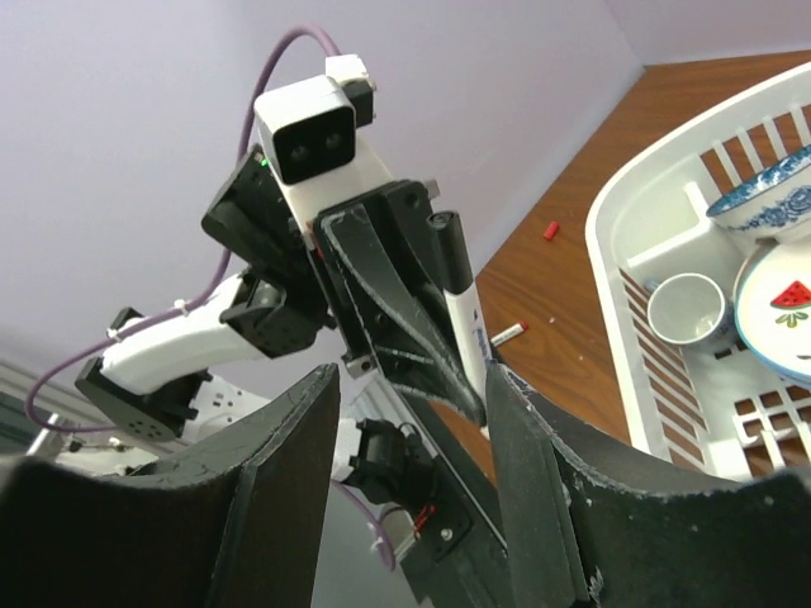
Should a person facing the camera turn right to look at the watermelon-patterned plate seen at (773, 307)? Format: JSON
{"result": "no"}
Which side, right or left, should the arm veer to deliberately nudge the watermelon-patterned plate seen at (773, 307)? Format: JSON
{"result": "right"}
